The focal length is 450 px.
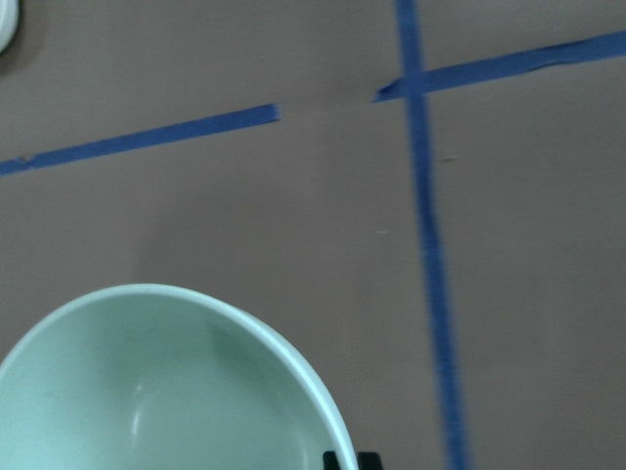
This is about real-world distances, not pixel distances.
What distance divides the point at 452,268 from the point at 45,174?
26.5 centimetres

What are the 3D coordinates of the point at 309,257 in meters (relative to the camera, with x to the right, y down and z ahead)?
(-0.002, 0.012, 0.232)

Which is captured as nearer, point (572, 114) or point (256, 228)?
point (572, 114)

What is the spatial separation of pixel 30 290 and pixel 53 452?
152 millimetres

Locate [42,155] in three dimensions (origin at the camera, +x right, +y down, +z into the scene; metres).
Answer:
(-0.182, -0.052, 0.302)

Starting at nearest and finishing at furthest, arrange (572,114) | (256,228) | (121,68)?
(572,114)
(256,228)
(121,68)

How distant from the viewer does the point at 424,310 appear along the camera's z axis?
211 millimetres

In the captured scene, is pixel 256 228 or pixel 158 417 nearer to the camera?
pixel 158 417

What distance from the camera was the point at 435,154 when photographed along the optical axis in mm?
209

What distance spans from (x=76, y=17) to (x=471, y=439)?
335mm

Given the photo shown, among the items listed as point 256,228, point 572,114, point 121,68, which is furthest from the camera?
point 121,68

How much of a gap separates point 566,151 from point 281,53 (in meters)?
0.146

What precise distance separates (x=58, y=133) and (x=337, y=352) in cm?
23.0

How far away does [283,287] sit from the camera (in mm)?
237

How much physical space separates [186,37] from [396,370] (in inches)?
8.49

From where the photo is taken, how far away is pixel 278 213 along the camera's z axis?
0.783ft

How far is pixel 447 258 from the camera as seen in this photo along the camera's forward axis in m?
0.207

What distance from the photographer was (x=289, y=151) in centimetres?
23.6

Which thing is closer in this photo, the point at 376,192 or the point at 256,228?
the point at 376,192

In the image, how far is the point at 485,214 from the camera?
202mm

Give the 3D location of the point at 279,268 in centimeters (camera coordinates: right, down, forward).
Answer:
(-1.8, 1.9, 23.8)

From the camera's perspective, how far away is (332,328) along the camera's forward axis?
22.7 cm

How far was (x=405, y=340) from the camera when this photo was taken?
214 mm
